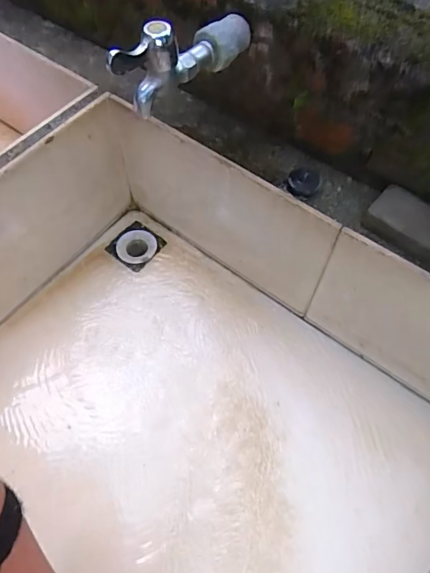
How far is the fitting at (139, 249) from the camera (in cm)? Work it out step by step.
Endpoints: (150, 230), (120, 262)
Real span ~ 6.9 cm
Apparent span = sqrt((150 - 120)**2 + (262 - 230)**2) = 44 px
Focal length ~ 430 px
Depth = focal length * real span / apparent span = 430 * 6.9 / 44 = 67.4 cm
